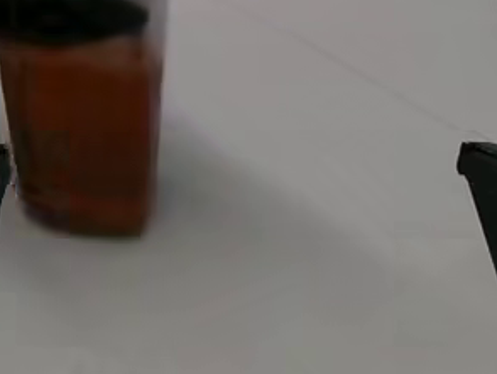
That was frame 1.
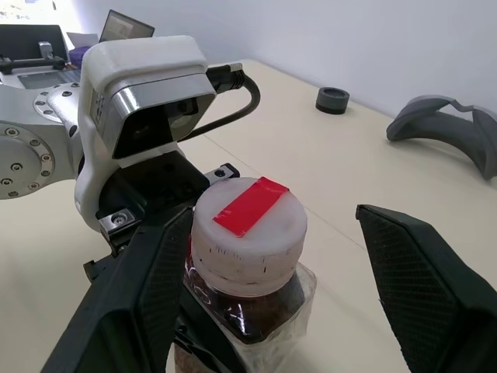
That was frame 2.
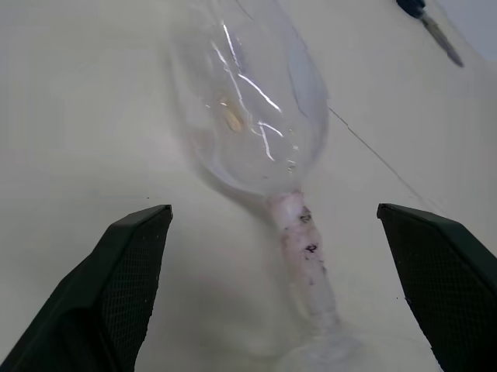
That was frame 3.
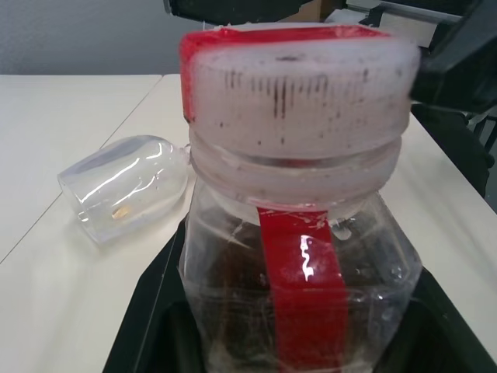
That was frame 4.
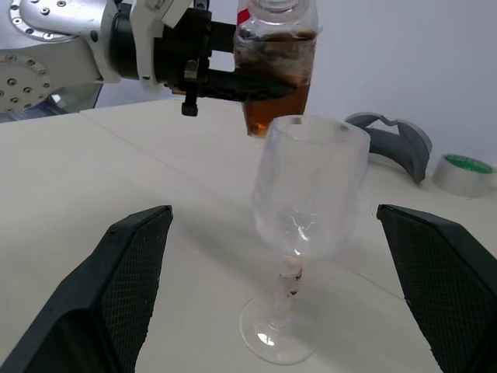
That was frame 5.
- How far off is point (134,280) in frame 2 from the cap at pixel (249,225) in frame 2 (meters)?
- 0.048 metres
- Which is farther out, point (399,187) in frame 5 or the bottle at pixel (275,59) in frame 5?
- point (399,187) in frame 5
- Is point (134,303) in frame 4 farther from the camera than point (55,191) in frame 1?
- no
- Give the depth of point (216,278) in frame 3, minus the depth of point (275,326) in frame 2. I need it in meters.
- 0.036 metres
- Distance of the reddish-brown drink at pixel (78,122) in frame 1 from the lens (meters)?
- 0.228 metres
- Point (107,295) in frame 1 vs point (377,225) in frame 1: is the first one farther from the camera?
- no
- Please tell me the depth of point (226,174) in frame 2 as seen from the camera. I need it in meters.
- 0.170 metres
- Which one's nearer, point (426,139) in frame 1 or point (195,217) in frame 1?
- point (195,217) in frame 1
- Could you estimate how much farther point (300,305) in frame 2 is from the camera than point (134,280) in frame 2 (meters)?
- 0.060 metres
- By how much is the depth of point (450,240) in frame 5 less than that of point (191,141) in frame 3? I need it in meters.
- 0.100 metres
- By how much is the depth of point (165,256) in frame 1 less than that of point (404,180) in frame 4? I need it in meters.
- 0.046 metres
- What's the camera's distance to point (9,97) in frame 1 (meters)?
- 0.226 metres
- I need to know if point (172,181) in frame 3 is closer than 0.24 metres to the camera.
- yes
